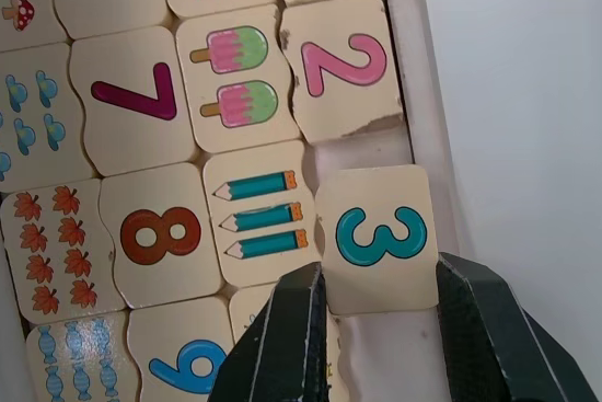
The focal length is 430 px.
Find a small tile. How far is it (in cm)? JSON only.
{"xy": [340, 36], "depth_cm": 11.1}
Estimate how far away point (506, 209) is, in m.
0.116
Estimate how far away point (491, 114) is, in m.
0.114
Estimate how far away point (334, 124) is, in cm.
11.2
